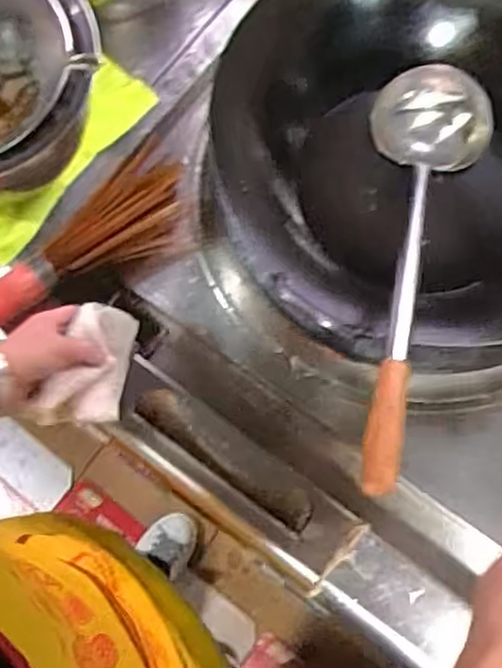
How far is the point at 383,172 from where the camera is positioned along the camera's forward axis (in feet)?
2.63

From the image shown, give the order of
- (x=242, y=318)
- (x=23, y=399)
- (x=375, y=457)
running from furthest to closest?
(x=242, y=318) → (x=23, y=399) → (x=375, y=457)

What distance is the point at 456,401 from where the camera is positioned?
2.665 feet

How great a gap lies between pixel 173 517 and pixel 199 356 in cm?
67.4

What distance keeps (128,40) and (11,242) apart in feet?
1.02

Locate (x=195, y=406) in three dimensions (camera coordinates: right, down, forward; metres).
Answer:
(-0.062, 0.080, 0.773)

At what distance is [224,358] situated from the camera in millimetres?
840

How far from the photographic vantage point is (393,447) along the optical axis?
54.8 cm

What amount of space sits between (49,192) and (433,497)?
0.56 meters

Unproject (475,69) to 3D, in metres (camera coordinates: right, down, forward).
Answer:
(0.257, -0.304, 0.813)

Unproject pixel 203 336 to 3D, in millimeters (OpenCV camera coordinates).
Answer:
(-58, 3, 844)

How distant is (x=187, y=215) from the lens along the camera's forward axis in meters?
0.87

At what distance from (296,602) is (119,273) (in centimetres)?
85.2

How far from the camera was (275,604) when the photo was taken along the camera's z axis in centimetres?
140.4

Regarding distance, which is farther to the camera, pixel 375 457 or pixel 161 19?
pixel 161 19

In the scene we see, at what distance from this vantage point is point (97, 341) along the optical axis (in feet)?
2.32

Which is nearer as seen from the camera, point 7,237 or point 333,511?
point 333,511

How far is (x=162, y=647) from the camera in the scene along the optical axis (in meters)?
0.70

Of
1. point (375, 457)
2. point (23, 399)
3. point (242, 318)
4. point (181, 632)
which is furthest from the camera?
point (242, 318)

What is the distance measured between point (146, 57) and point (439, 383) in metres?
0.55

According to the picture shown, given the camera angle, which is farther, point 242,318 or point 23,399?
point 242,318

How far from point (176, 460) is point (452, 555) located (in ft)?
1.05

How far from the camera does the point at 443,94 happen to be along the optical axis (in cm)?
80.1
